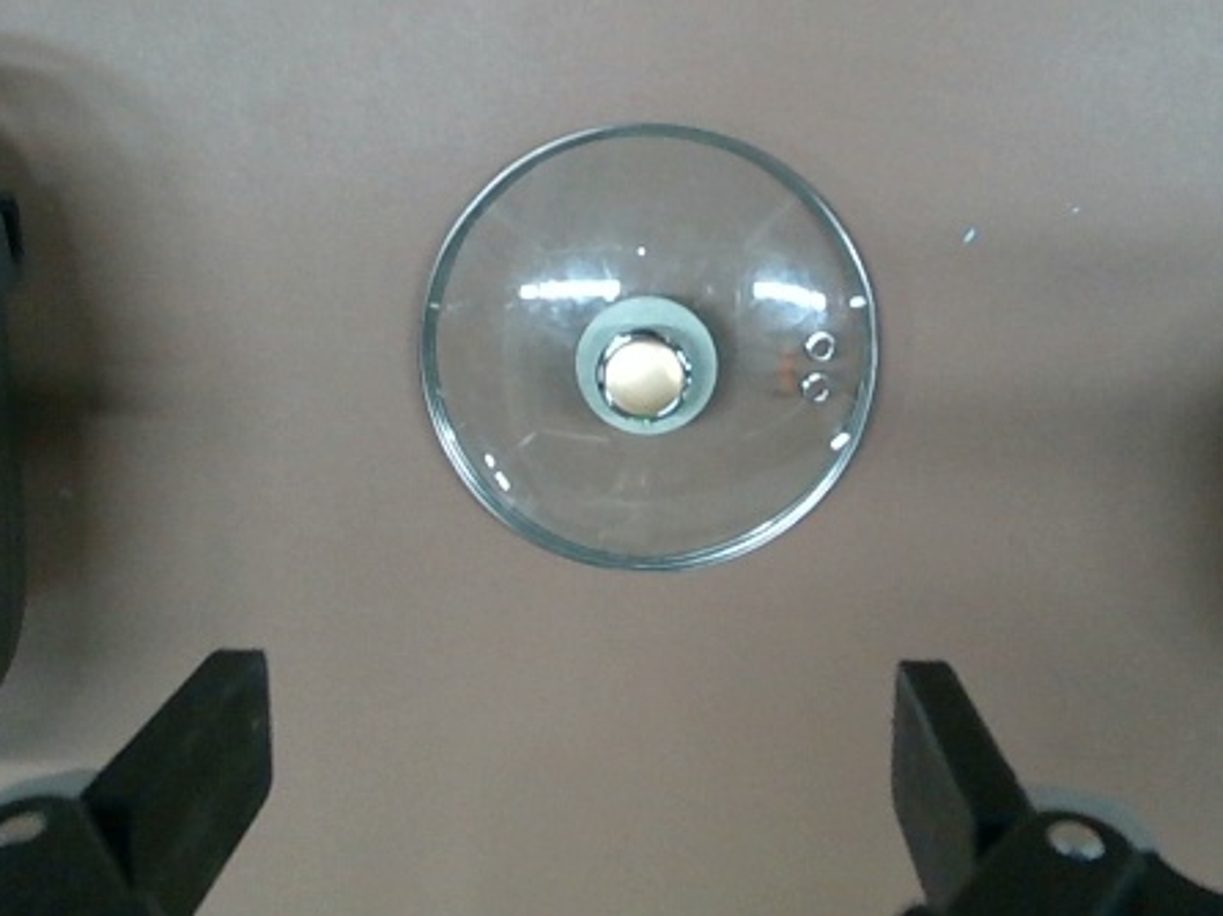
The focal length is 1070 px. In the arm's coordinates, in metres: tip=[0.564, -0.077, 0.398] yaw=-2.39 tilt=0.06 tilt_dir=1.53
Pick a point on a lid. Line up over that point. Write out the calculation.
Lid: at (651, 333)
Spot straight below the gripper: (657, 357)
Gap right in the picture ≈ -0.003 m
Gap up in the picture ≈ 0.010 m
Picture right, in the arm's axes = (cos(yaw), sin(yaw)) = (cos(-2.39), sin(-2.39)) = (-0.731, -0.683)
Picture up, in the arm's axes = (-sin(yaw), cos(yaw)) = (0.683, -0.731)
Move = gap right * picture right + gap up * picture up = -0.003 * (-0.731, -0.683) + 0.010 * (0.683, -0.731) = (0.009, -0.005) m
Target = tip + move = (0.564, -0.077) + (0.009, -0.005) = (0.573, -0.082) m
Distance to move = sqrt(0.009^2 + (-0.005)^2) = 0.010 m
Lined up already (within 0.02 m)? 0.010 < 0.02, so yes
